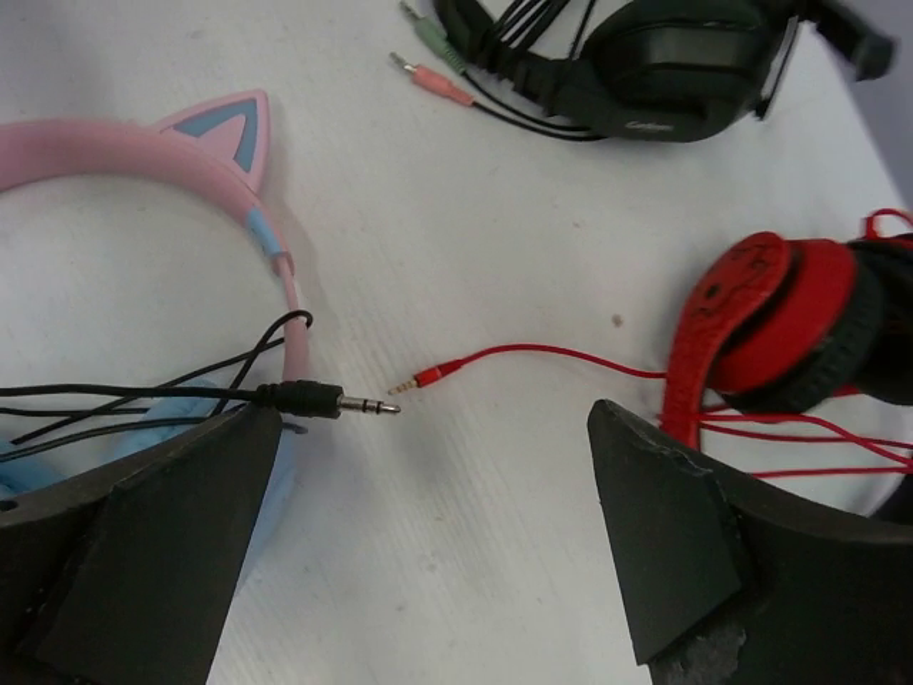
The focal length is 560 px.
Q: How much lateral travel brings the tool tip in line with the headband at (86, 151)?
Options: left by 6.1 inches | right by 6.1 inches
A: left by 6.1 inches
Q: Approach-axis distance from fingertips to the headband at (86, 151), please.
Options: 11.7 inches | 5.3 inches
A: 5.3 inches
